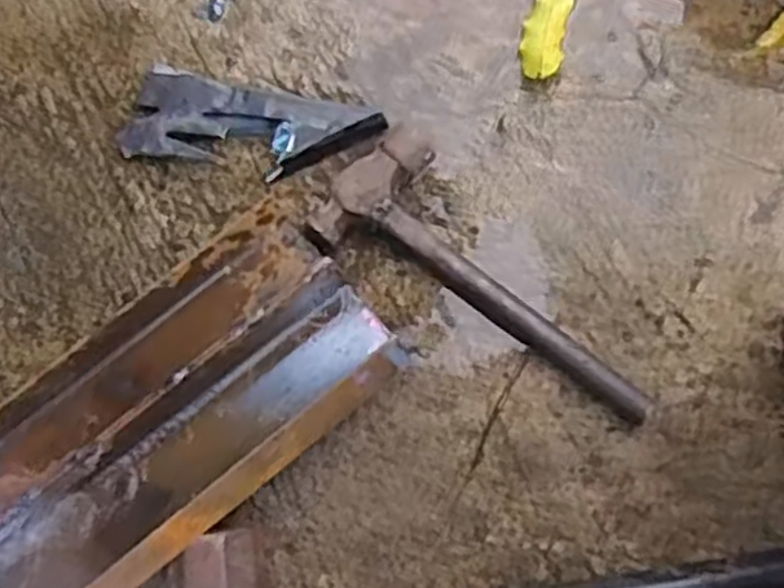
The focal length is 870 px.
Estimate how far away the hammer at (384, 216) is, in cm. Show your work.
Opposite edges: (314, 214), (649, 411)
Physical span across the line of sight ≈ 27.4 cm
Span in the image = √((649 − 314)² + (411 − 214)²) = 389 px
Distance from the camera = focal length × physical span / span in the image = 870 × 27.4 / 389 = 61.3 cm
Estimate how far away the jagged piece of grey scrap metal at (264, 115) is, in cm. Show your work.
Opposite edges: (136, 99), (369, 115)
Physical span across the line of sight ≈ 17.4 cm
Span in the image = √((369 − 136)² + (115 − 99)²) = 234 px
Distance from the camera = focal length × physical span / span in the image = 870 × 17.4 / 234 = 64.7 cm
